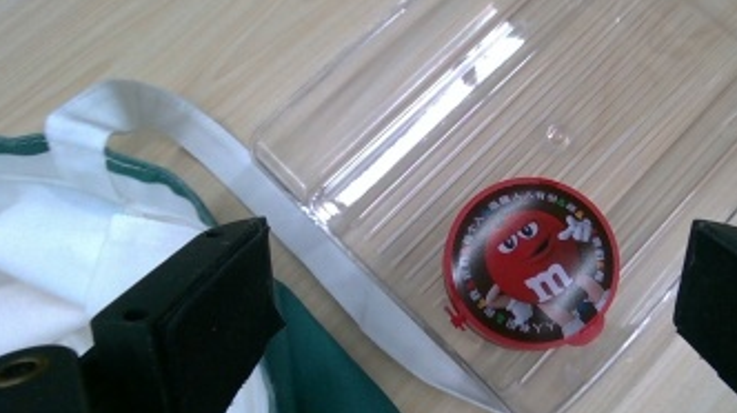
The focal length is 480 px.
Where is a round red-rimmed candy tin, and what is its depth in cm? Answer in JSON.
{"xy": [531, 247], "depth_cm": 17.6}
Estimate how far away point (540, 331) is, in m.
0.170
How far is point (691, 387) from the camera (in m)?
0.244
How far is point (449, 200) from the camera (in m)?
0.266
